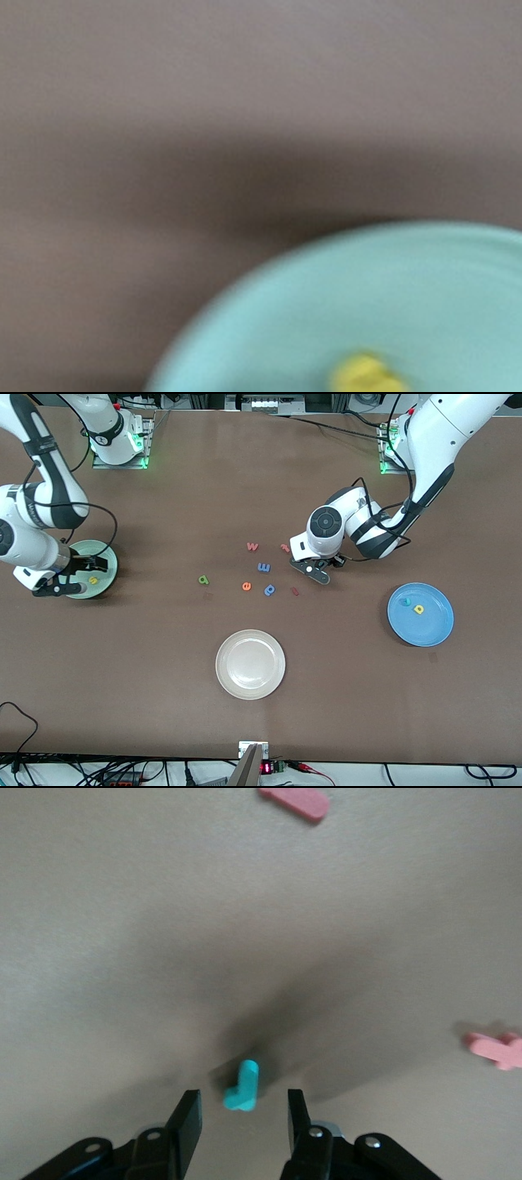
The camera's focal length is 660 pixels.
Estimate how far from the lens the point at (469, 4) is. In millimetres, please. Digits only.
209
In this image, is the point at (334, 24) over 110 mm away from the camera? Return a boolean.
True
How far away from the viewer does the point at (331, 348) sit? In millimetres, please. Digits only.
227
